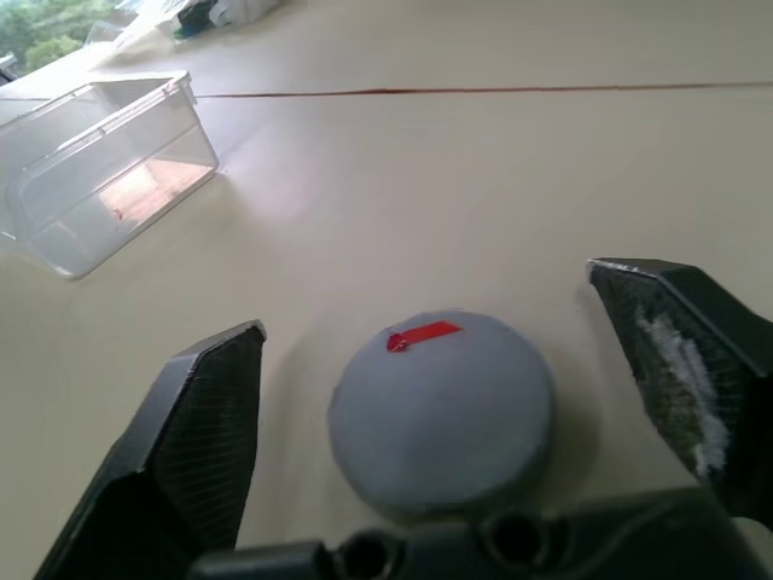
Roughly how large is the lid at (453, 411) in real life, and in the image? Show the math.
Real size: about 4.3 cm
Edge pixels: (330, 431), (554, 395)
Size in pixels = sqrt((554 - 330)^2 + (431 - 395)^2) = 227 px
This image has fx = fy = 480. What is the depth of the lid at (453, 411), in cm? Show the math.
Depth = focal length * real size / size in pixels = 480 * 4.3 / 227 = 9.1 cm
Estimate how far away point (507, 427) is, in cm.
8.2
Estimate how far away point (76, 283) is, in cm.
20.0
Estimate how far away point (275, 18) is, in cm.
44.6
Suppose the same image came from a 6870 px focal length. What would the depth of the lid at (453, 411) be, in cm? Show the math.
Depth = focal length * real size / size in pixels = 6870 * 4.3 / 227 = 130.1 cm
